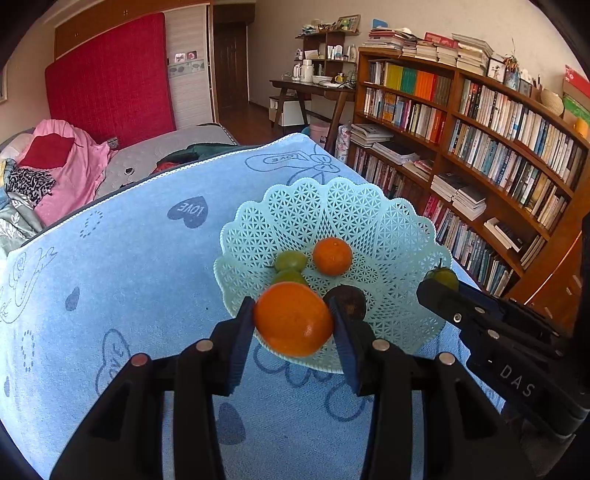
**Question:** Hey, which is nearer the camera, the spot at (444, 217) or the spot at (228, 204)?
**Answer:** spot at (228, 204)

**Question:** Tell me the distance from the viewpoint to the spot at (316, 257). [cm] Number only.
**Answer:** 21.9

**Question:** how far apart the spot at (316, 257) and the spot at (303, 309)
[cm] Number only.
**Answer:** 11.9

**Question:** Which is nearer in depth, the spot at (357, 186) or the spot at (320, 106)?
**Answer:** spot at (357, 186)

